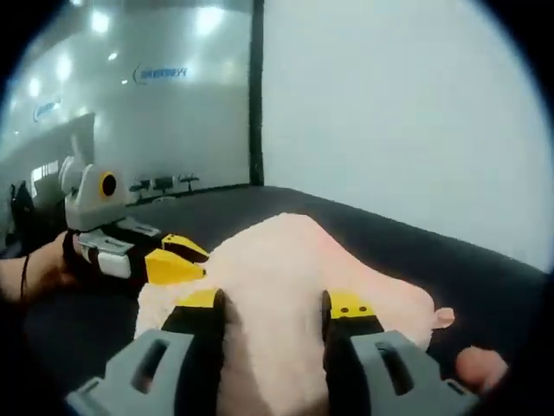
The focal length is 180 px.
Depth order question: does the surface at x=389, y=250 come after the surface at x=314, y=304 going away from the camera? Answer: Yes
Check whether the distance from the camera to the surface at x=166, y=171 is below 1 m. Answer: Yes
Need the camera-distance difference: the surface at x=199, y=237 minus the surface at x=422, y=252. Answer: It's 0.082 m farther away.
